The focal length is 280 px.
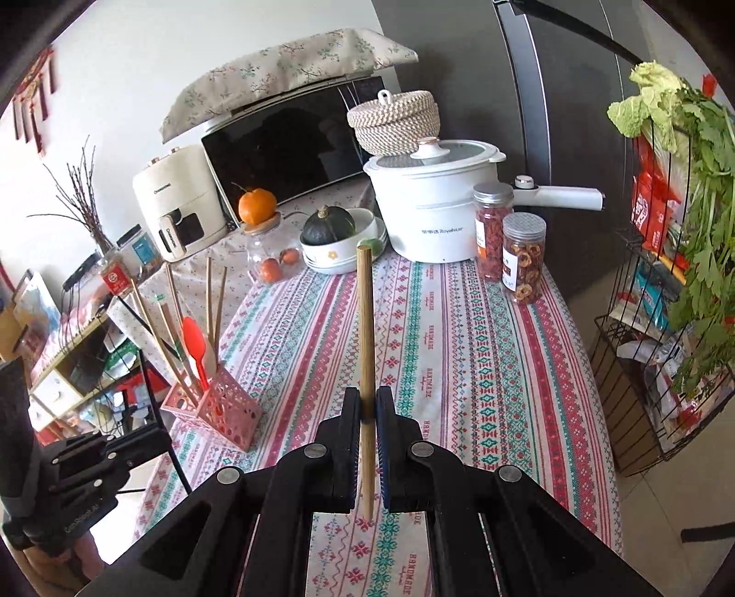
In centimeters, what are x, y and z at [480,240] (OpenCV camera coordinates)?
(16.0, -11.9, 37.6)

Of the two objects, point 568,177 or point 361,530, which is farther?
point 568,177

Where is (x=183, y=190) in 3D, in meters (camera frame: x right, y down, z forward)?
(-0.470, -0.335, 0.542)

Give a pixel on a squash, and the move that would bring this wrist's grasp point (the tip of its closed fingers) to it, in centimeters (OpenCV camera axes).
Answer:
(340,230), offset (-5.3, -20.3, 35.8)

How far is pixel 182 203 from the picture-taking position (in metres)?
0.56

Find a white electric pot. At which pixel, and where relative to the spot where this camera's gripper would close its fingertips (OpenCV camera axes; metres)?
(432,207), offset (0.091, -0.206, 0.254)

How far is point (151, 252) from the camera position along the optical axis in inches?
24.45

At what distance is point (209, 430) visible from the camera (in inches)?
10.56

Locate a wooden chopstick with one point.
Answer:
(366, 322)

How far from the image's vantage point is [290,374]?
384 millimetres

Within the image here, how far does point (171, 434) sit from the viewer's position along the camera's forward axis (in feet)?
1.12

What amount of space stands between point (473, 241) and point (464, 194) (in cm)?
8.5

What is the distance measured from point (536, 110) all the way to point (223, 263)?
819mm

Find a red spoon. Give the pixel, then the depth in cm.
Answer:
(195, 345), 23.3 cm

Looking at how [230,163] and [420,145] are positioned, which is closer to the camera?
[420,145]

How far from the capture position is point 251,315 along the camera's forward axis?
1.667 ft

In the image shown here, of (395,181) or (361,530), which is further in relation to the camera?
(395,181)

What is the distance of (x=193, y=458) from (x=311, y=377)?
0.21 m

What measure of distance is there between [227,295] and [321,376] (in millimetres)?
524

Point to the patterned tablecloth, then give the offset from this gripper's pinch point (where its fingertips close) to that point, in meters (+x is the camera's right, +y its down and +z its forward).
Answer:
[460, 349], offset (0.112, -0.003, 0.212)

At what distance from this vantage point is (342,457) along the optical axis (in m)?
0.08

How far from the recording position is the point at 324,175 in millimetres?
608
